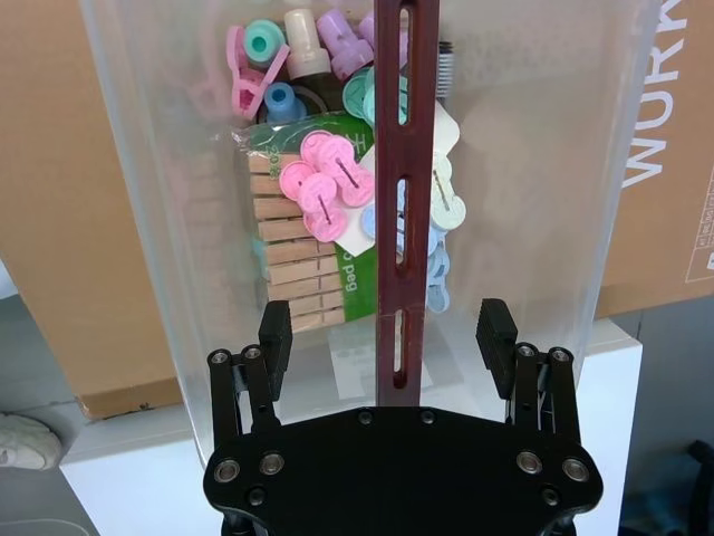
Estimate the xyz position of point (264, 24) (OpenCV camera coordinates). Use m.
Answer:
(-0.052, -0.143, 0.254)

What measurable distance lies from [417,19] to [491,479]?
125mm

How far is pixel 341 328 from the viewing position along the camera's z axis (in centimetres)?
32.7

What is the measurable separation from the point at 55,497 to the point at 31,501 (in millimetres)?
48

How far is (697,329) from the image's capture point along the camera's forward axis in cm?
105.3

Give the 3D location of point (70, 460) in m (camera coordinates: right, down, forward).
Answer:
(-0.235, 0.159, 0.358)

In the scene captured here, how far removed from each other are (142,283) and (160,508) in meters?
0.209

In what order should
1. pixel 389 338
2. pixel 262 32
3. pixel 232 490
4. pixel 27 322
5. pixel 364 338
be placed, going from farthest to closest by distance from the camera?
1. pixel 27 322
2. pixel 364 338
3. pixel 262 32
4. pixel 389 338
5. pixel 232 490

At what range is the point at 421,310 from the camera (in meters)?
0.167

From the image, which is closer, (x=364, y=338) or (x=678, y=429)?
(x=364, y=338)

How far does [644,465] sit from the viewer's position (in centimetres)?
122.3

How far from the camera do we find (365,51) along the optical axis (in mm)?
264

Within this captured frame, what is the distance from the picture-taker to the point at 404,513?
0.098 metres

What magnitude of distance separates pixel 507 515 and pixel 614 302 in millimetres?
368

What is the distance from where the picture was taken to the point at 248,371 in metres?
0.149

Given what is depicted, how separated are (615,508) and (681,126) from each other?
1.254ft

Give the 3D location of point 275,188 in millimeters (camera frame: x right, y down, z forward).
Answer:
(-51, -51, 280)

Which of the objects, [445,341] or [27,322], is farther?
[27,322]

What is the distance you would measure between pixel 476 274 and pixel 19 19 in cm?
34.1

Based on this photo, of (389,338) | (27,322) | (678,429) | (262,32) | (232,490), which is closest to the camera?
(232,490)

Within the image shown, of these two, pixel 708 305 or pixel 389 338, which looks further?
pixel 708 305

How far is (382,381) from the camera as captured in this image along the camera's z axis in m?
0.181

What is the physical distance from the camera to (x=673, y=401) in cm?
113.2
